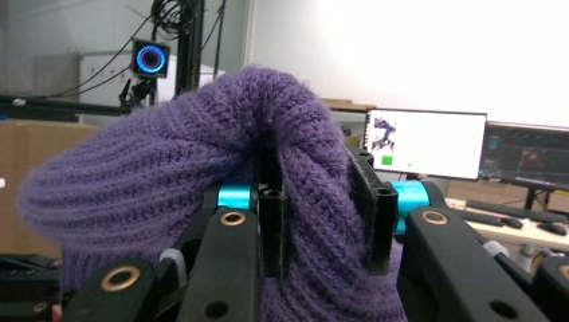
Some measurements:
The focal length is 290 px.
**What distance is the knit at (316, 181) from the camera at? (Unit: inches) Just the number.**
3.1

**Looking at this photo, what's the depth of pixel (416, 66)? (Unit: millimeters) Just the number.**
2973

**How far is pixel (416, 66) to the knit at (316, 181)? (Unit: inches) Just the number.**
131.3

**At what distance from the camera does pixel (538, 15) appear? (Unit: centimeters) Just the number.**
250.9

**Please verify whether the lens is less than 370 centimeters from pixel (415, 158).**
yes

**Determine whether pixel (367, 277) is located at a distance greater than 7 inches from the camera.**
no

